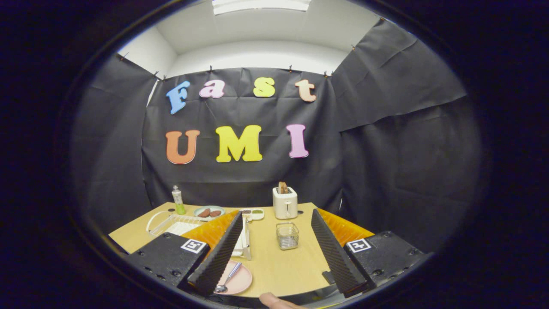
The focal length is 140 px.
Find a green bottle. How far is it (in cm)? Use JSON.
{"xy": [178, 200], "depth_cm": 64.1}
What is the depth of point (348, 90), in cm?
91.5
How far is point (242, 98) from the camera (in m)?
1.036
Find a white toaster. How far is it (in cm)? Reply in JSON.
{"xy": [285, 202], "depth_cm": 70.5}
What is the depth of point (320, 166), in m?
1.138
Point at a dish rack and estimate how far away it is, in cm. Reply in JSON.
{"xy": [176, 223], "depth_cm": 48.9}
